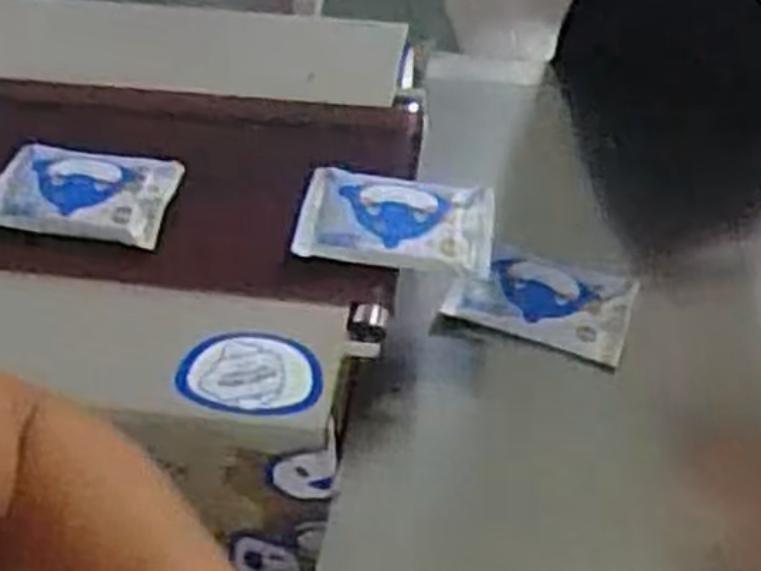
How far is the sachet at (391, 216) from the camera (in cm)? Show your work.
Edge pixels: (298, 211), (493, 233)
Actual size ≈ 14.6 cm
Apparent size = √((493 - 298)² + (233 - 211)²) = 196 px
Focal length ≈ 1120 px
Distance from the camera = focal length · actual size / apparent size = 1120 · 14.6 / 196 = 83.4 cm
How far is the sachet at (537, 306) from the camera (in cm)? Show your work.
Edge pixels: (455, 281), (629, 327)
Actual size ≈ 14.4 cm
Apparent size = √((629 - 455)² + (327 - 281)²) = 180 px
Distance from the camera = focal length · actual size / apparent size = 1120 · 14.4 / 180 = 89.6 cm
